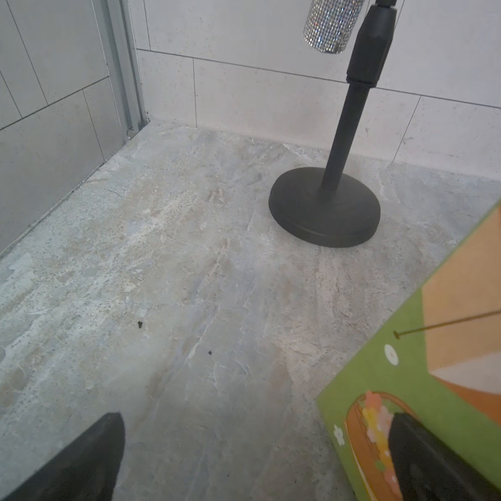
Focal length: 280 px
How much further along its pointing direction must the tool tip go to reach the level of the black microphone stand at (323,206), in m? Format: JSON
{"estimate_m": 0.204}

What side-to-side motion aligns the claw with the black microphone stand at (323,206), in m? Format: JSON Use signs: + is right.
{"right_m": 0.062}

